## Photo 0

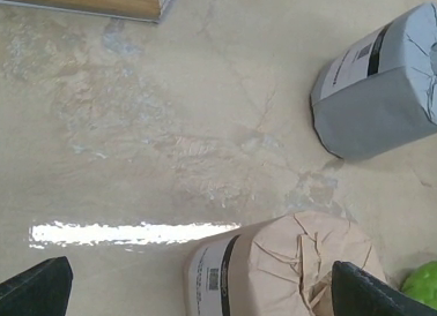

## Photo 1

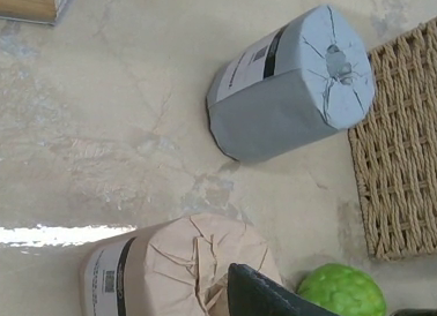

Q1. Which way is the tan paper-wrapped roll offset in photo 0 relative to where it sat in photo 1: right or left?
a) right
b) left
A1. a

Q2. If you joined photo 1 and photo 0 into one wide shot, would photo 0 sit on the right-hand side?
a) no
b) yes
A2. a

